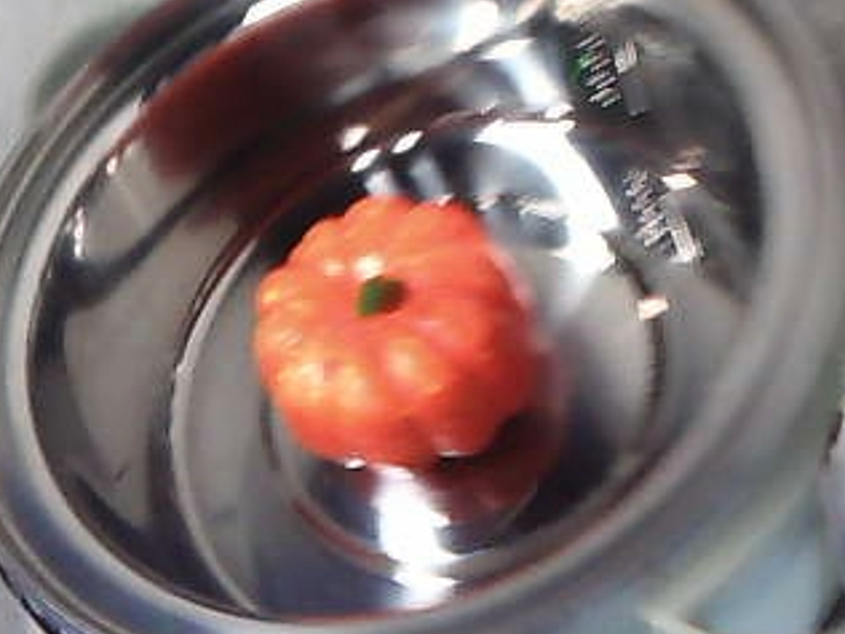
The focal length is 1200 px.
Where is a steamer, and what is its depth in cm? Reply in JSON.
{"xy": [790, 164], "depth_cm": 27.6}
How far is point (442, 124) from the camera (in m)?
0.399
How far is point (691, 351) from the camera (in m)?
0.360
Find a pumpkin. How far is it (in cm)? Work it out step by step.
Location: (394, 330)
Edge pixels: (273, 409), (511, 276)
Size in pixels = √((511 - 273)² + (409 - 276)²) = 273 px
Actual size ≈ 7.6 cm
Depth = focal length · actual size / size in pixels = 1200 · 7.6 / 273 = 33.4 cm
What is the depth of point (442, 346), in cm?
31.7
